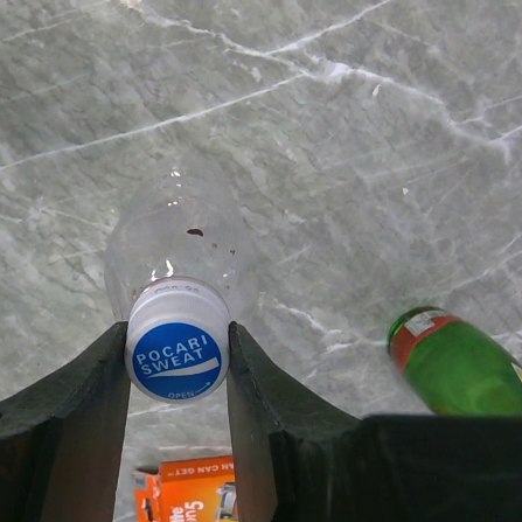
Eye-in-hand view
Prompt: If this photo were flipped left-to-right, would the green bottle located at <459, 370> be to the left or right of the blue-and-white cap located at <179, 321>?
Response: Left

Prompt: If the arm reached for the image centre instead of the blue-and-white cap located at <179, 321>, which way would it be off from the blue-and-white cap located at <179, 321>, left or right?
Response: Right

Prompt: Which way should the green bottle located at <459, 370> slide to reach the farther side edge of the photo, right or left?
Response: Left

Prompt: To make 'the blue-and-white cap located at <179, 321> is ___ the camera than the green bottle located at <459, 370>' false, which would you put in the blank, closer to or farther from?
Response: Farther from

